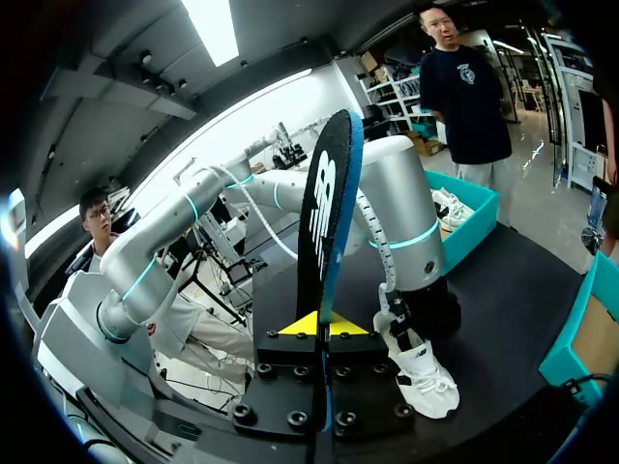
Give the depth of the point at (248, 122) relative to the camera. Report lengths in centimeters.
375.1 cm
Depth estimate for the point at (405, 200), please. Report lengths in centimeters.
20.1 cm
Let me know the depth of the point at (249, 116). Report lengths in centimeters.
370.6 cm
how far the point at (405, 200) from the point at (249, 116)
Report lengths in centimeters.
474.0 cm
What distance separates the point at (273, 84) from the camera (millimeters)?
3415 mm
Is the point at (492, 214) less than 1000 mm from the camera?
Yes
